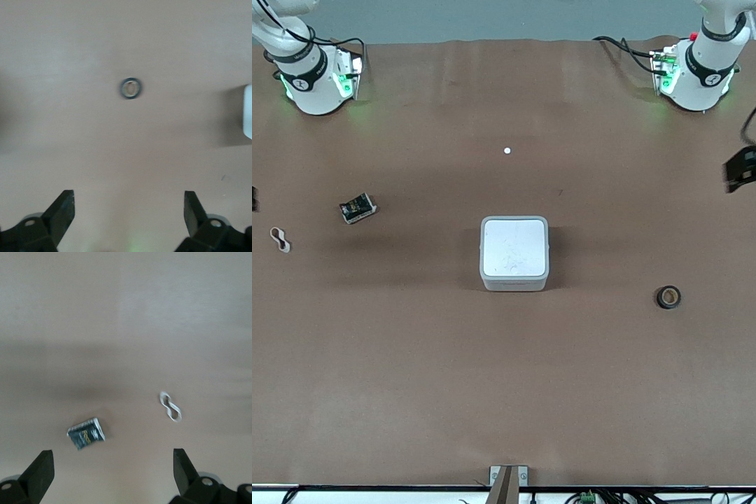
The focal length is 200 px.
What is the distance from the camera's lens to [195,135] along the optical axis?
546 mm

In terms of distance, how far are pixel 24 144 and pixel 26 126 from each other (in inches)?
2.01

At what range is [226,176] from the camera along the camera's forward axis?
1.868 ft

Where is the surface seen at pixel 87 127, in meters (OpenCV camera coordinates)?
(-0.102, 0.004, 0.561)

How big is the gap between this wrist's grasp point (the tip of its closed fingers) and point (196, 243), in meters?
0.087

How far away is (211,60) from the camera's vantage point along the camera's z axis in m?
0.497

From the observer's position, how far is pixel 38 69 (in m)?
0.533

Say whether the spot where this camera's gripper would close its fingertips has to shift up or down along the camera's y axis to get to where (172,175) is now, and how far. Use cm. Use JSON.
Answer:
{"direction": "down", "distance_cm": 8.0}

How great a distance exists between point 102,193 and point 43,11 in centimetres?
50.2

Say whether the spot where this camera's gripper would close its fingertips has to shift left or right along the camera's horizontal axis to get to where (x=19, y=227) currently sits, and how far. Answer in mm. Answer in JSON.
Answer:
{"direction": "left", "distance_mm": 57}

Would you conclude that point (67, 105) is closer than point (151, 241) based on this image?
Yes

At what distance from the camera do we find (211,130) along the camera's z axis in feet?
1.769

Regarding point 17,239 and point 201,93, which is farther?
point 201,93

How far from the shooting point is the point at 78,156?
58.3 cm

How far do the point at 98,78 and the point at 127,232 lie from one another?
476 millimetres

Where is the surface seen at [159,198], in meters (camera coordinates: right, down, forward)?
(0.100, 0.216, 0.599)

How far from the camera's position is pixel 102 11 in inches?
19.26

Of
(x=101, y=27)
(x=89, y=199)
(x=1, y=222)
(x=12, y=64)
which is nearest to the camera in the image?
(x=101, y=27)

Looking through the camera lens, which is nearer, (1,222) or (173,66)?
(173,66)

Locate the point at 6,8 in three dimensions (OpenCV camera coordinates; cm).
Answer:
(-28.1, -27.8, 50.4)

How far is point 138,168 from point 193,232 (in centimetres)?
46.6

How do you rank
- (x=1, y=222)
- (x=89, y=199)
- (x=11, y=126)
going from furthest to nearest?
(x=1, y=222) > (x=89, y=199) > (x=11, y=126)

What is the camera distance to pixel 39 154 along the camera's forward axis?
0.590 m

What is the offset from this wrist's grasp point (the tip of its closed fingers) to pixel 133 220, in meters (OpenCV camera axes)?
(0.020, 0.228, 0.461)

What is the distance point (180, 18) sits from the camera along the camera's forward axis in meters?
0.480

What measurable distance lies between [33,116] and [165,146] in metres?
0.367

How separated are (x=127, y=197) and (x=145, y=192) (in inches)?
2.20
